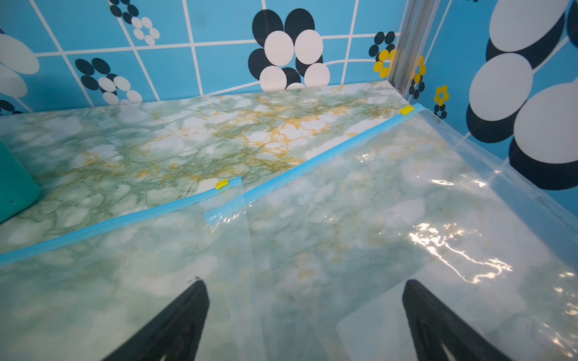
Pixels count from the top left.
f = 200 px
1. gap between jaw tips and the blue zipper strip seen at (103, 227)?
Approximately 0.222m
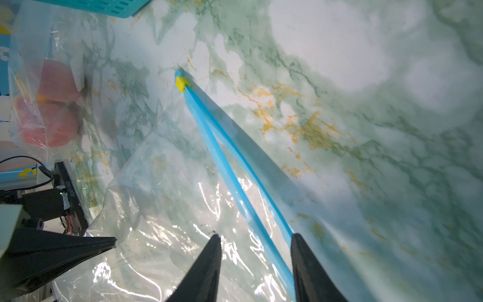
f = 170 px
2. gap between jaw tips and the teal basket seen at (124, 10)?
Approximately 0.248m
